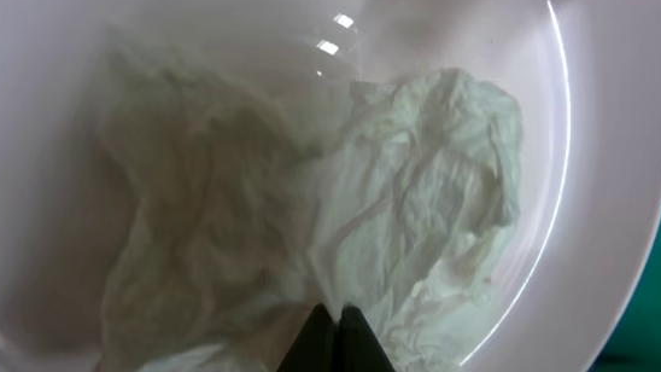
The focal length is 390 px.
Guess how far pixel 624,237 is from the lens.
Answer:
That's 98 millimeters.
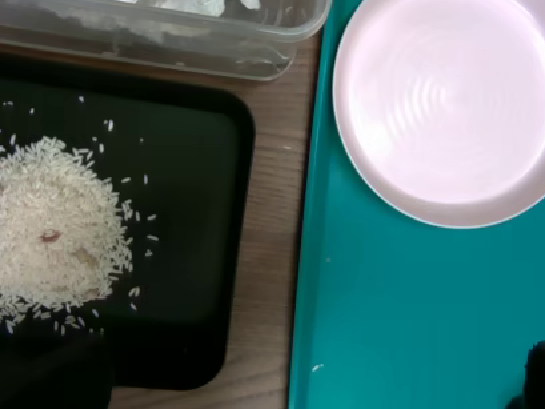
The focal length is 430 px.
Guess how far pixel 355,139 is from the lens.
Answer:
That's 292 millimeters.
